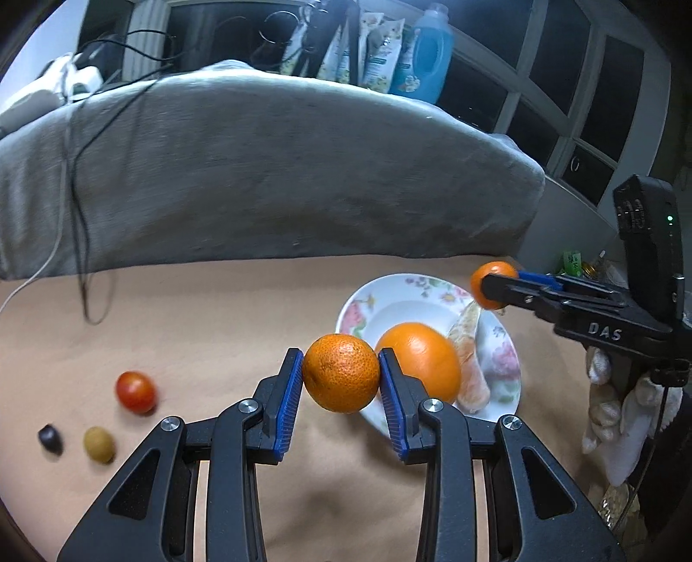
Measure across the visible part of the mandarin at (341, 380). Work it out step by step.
True size: about 3.4 cm
Endpoints: (341, 333), (341, 413)
Apparent size = 413 - 333 = 80 px
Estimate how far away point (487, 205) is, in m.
0.312
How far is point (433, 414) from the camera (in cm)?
6.9
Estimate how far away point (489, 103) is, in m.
0.926
